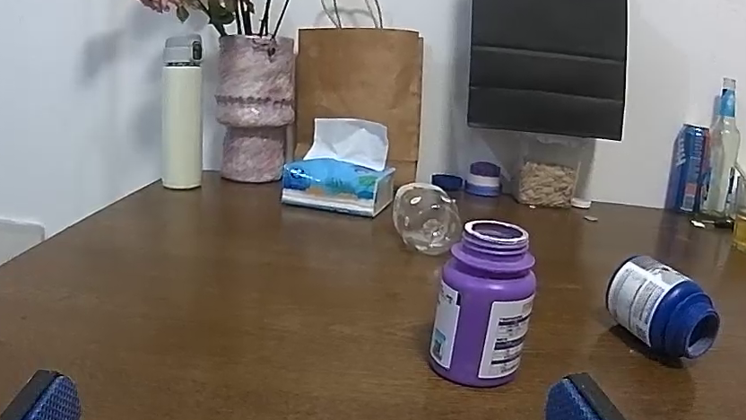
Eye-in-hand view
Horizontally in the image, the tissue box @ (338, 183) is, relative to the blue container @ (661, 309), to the left.
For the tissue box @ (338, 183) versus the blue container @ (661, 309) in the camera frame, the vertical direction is up.
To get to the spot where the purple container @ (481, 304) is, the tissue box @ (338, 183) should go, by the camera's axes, 2.7 inches to the right, 3.8 inches down and 16.0 inches back.
